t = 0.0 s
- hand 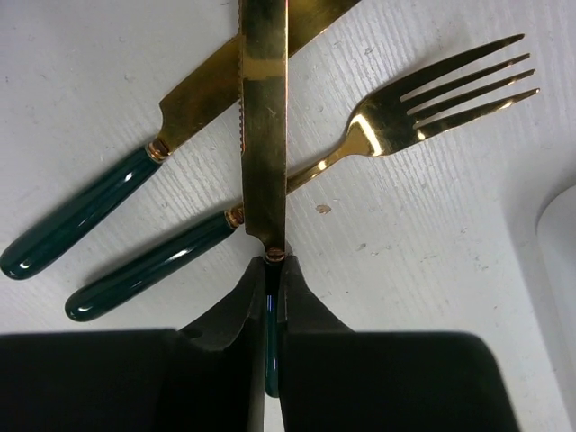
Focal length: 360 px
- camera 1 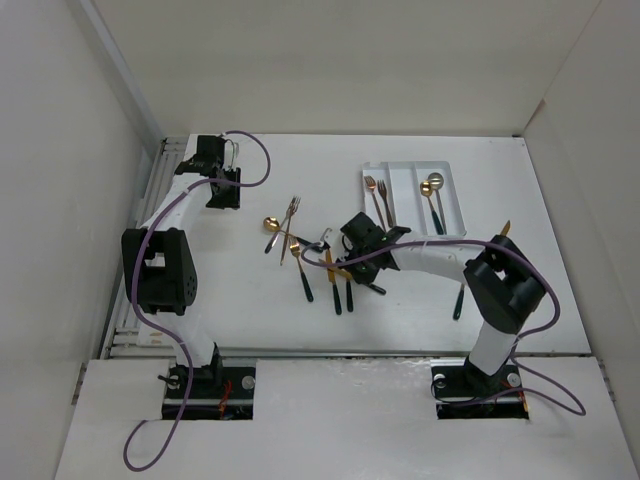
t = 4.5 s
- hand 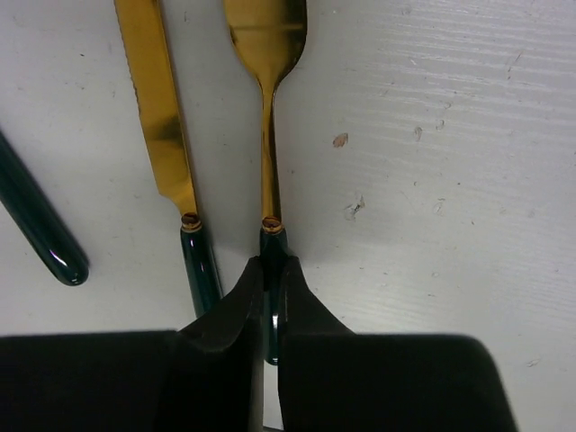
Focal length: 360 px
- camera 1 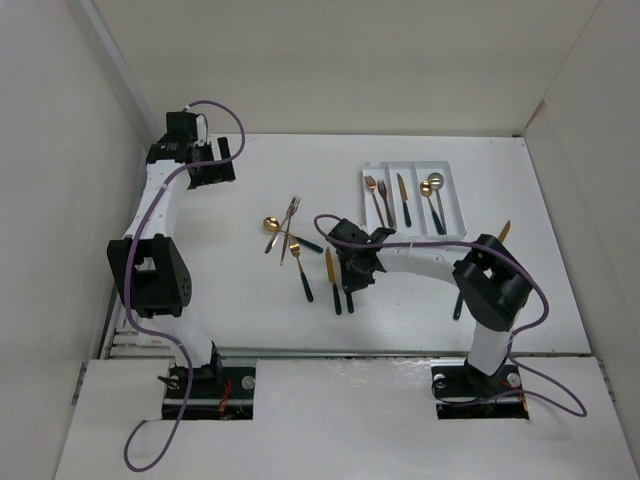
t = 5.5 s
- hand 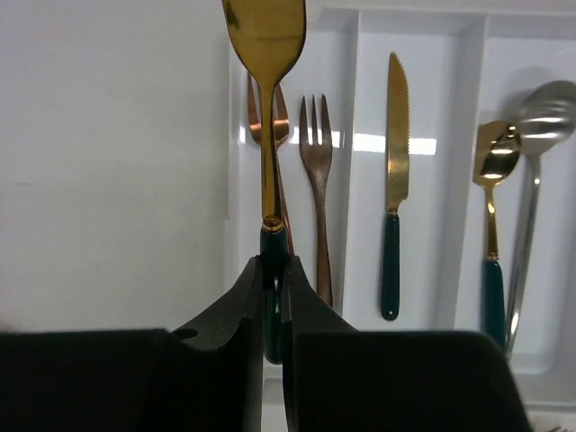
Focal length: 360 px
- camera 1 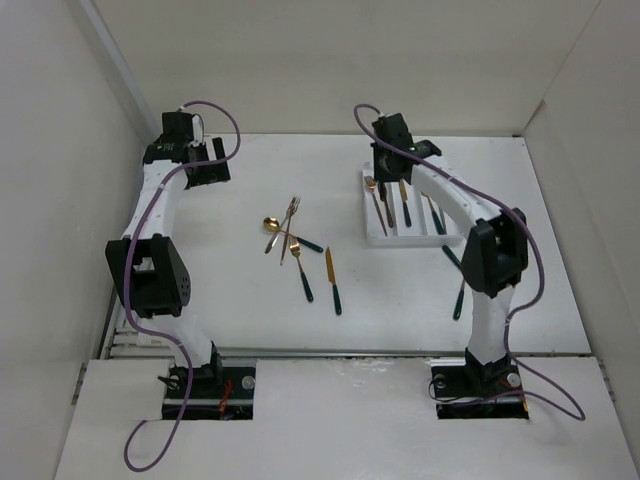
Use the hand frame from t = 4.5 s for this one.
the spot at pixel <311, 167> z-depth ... 4.9 inches
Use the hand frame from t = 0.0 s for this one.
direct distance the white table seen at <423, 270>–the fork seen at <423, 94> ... 3.0 inches
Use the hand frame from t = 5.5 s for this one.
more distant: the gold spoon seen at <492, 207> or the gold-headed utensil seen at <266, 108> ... The gold spoon
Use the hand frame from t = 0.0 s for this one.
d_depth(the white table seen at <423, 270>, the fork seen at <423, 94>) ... 1.4 inches
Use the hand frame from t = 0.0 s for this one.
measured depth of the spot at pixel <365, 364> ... 1.2 inches
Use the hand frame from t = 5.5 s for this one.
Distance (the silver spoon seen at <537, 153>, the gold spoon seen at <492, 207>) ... 1.9 inches
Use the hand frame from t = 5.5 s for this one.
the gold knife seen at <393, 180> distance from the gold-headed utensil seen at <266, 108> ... 6.8 inches
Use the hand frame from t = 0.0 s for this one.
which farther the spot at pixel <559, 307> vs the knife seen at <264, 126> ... The spot at pixel <559, 307>
